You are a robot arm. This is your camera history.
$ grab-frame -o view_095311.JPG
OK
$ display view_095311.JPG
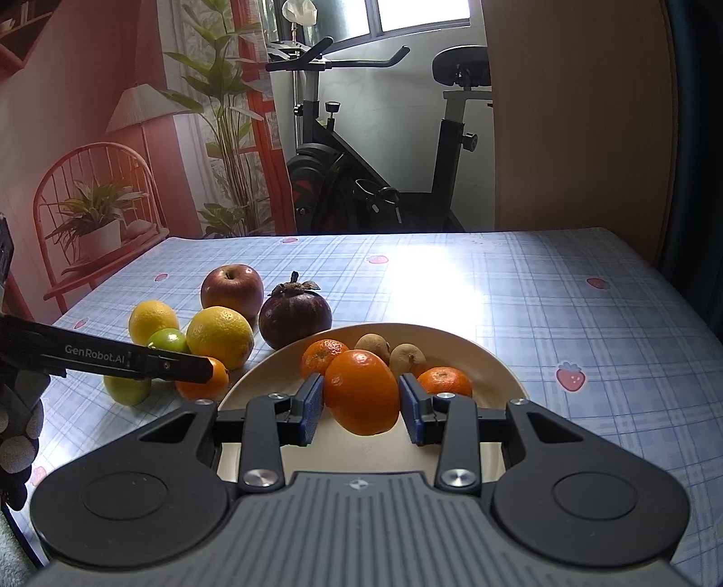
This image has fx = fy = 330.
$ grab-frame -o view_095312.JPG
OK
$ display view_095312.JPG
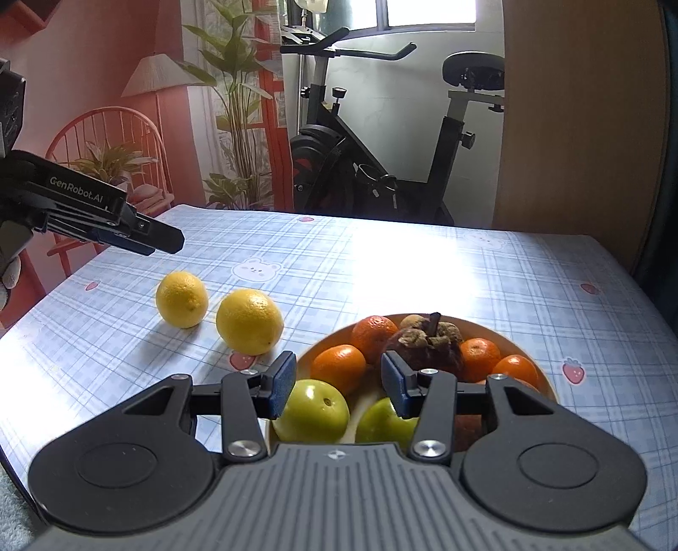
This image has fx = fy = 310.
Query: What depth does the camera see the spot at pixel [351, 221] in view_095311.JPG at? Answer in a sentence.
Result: The camera is separated from the spot at pixel [351, 221] in view_095311.JPG by 123.9 cm.
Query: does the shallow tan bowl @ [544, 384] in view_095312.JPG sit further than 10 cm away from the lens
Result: Yes.
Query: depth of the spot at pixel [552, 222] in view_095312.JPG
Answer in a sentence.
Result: The range from the camera to the spot at pixel [552, 222] in view_095312.JPG is 47.7 cm.
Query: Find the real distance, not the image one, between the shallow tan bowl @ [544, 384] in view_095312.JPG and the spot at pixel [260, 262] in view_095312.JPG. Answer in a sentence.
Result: Measured in 3D, the distance from the shallow tan bowl @ [544, 384] in view_095312.JPG to the spot at pixel [260, 262] in view_095312.JPG is 34.6 cm.
